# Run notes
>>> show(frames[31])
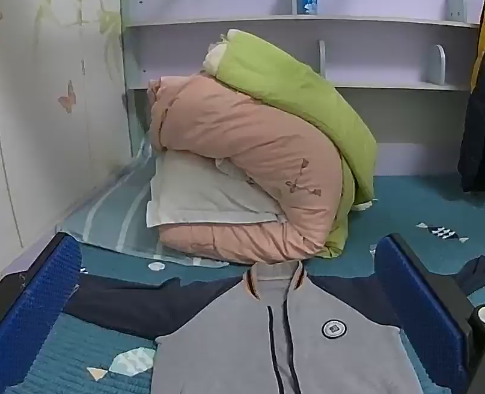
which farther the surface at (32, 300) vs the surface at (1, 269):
The surface at (1, 269)
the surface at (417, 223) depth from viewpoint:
111.3 cm
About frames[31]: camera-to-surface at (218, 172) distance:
95.1 cm
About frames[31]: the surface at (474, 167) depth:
114.5 cm
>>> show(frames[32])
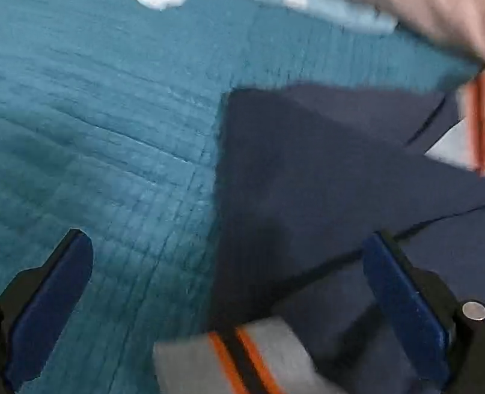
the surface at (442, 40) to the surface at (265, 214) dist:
21.1 cm
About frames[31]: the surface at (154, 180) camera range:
97.6 cm
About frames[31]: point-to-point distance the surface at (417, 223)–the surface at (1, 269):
122.6 cm
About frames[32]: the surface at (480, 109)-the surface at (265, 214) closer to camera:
The surface at (265, 214)
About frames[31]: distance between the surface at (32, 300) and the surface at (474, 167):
138.3 cm
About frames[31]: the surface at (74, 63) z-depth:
108.2 cm
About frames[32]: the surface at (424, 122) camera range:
22.0 cm
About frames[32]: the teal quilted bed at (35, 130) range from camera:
19.2 cm
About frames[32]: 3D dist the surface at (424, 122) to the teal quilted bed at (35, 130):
24.2 cm
